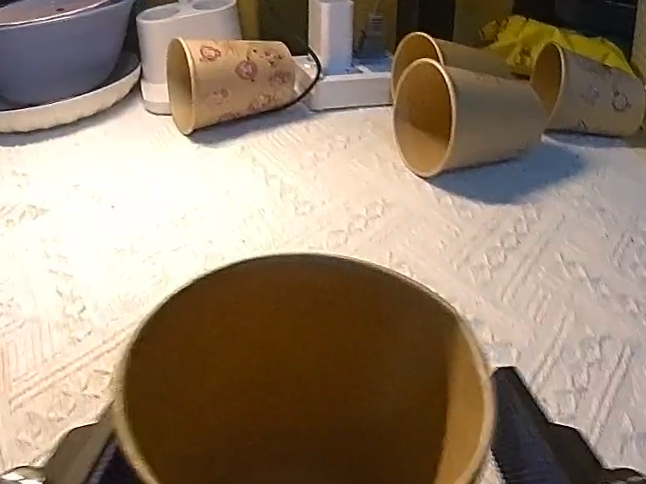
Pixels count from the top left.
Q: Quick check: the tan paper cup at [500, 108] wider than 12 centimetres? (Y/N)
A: N
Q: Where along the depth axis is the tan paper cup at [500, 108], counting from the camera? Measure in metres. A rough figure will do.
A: approximately 0.31 metres
